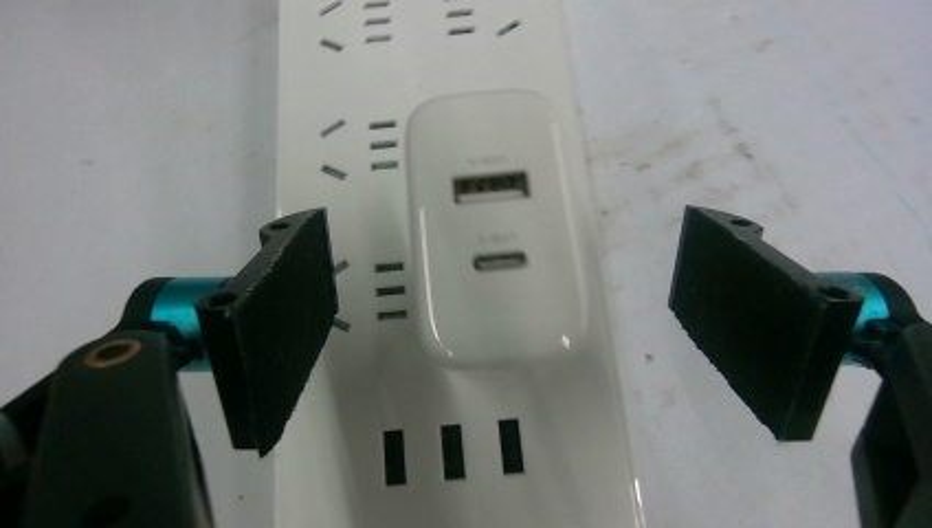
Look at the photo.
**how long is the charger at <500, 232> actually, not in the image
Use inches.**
~3.0 inches

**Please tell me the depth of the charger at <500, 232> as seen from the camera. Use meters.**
~0.128 meters

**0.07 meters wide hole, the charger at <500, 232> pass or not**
yes

